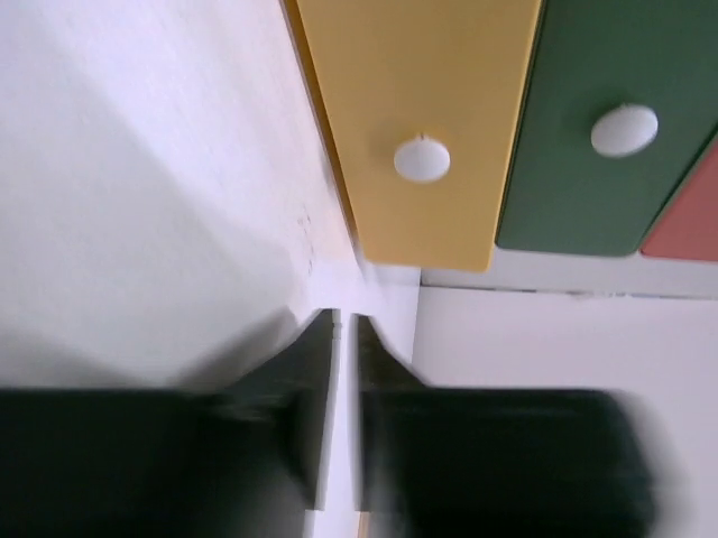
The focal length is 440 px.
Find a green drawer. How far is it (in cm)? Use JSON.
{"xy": [607, 53], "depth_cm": 13.6}
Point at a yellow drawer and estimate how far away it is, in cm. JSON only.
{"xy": [432, 67], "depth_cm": 14.6}
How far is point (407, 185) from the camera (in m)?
0.194
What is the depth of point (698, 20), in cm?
12.5
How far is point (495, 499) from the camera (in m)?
0.029
